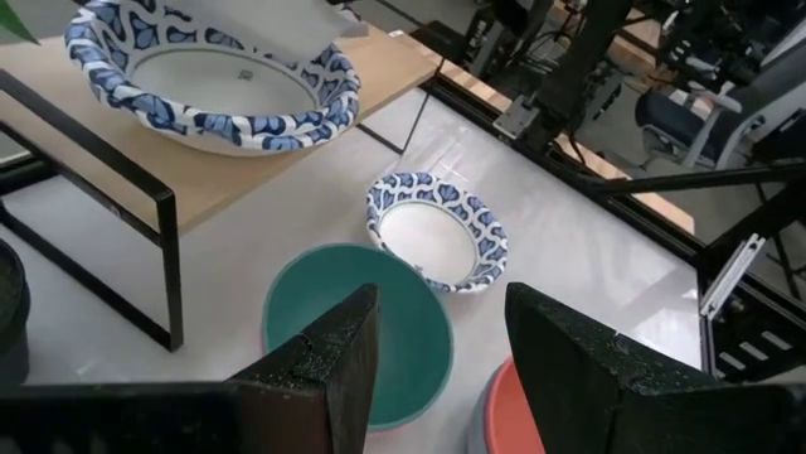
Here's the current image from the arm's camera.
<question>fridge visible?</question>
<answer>no</answer>
